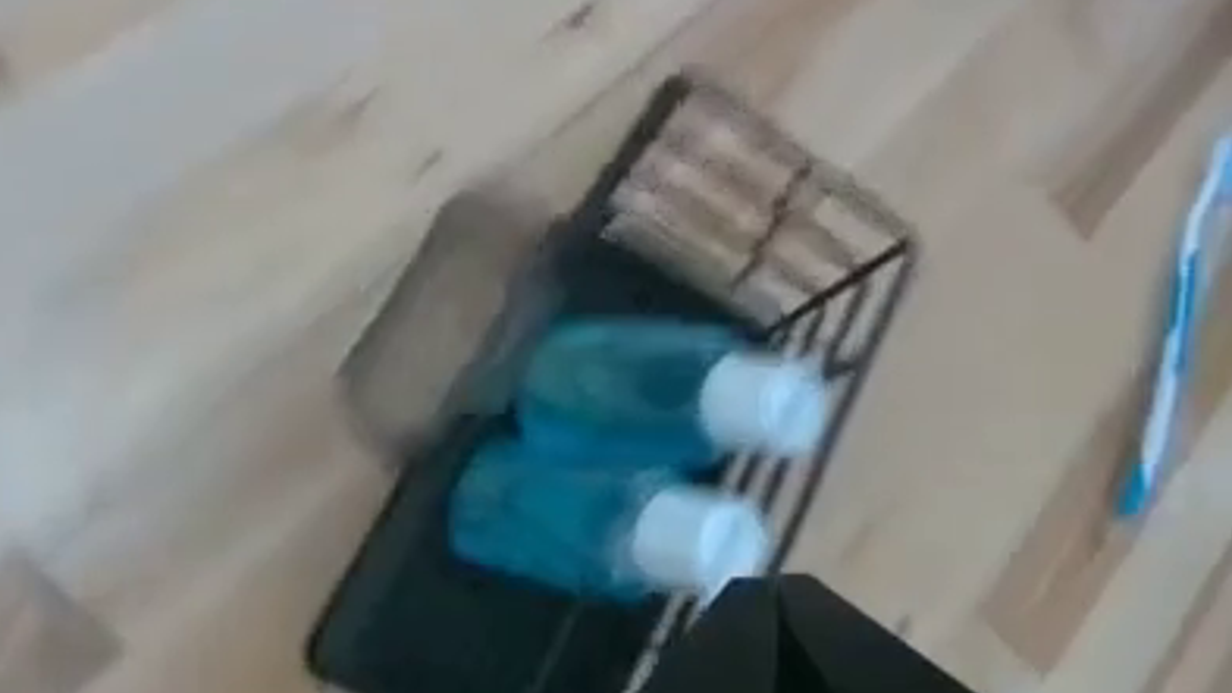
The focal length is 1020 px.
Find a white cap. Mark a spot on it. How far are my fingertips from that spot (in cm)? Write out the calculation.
Where the fingertips would meet: at (781, 614), depth ≈ 11.0 cm
White cap: at (697, 547), depth ≈ 22.0 cm
Forward = object depth - fingertip depth = 22.0 - 11.0 = 11.0 cm
Right of the fingertips ≈ -0.8 cm
Down from the fingertips ≈ 0.5 cm
Distance = sqrt(forward^2 + right^2 + down^2) = sqrt(11.0^2 + (-0.8)^2 + 0.5^2) = 11.0 cm
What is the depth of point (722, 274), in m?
0.344
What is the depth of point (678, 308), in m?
0.332
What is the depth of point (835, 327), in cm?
35.8
